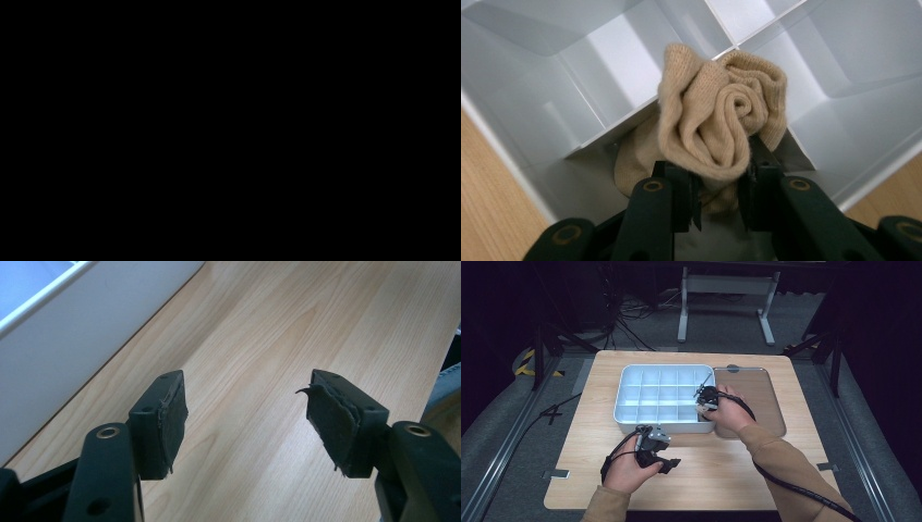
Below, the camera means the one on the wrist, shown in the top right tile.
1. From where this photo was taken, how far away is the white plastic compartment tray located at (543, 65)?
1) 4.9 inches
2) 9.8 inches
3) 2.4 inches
1
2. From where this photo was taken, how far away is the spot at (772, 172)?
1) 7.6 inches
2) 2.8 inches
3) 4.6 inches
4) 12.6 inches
2
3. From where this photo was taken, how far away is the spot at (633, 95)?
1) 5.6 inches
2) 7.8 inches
1
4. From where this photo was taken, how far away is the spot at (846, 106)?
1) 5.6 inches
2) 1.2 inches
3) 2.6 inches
1
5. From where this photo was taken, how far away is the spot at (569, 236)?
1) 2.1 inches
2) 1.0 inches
1
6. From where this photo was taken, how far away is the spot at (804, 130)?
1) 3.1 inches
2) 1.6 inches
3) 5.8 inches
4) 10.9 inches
3
